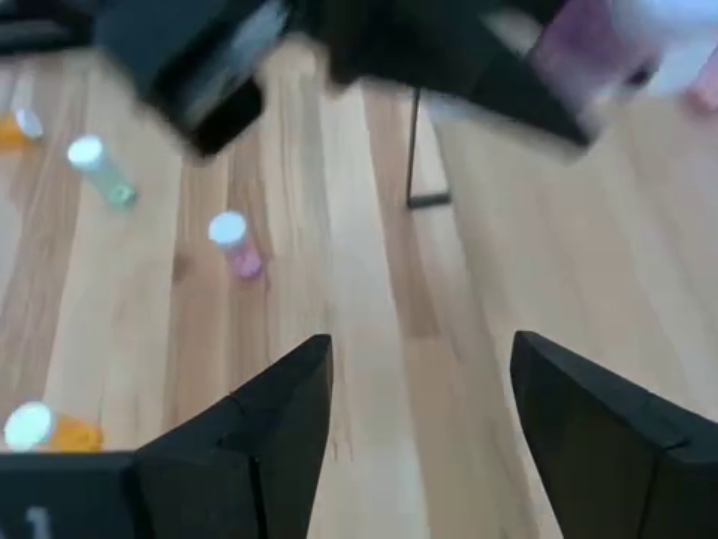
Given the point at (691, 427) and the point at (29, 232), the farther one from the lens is the point at (29, 232).
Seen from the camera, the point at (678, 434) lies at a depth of 6.0 cm.
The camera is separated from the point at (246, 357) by 36.1 cm.
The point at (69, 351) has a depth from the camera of 37.1 cm.
